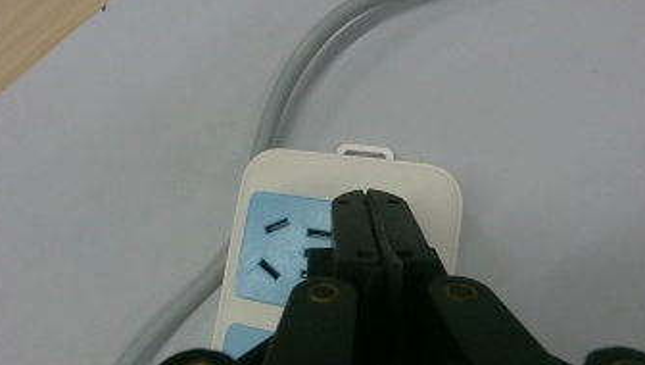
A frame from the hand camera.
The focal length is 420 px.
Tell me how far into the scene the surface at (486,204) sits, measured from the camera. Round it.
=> 6 in
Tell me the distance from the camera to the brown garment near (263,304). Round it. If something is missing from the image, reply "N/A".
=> N/A
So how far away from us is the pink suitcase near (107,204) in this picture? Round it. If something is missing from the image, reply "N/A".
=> N/A
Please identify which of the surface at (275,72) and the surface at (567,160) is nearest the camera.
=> the surface at (567,160)
